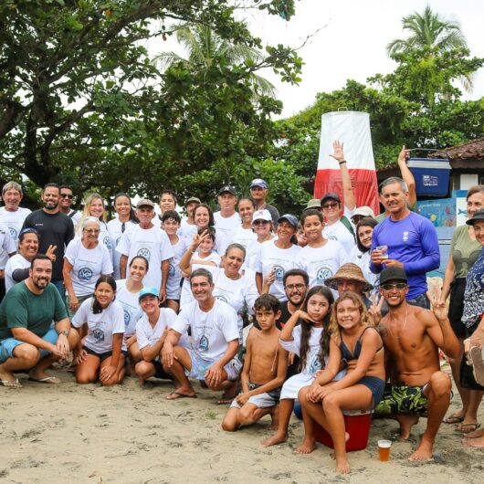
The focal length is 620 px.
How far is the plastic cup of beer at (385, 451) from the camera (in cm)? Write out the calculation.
Edges: (385, 439), (382, 461)
Actual size ≈ 14.7 cm
Size in pixels = √((385 − 382)² + (461 − 439)²) = 22 px
Distance = focal length × actual size ÷ size in pixels = 620 × 14.7 ÷ 22 = 414.3 cm
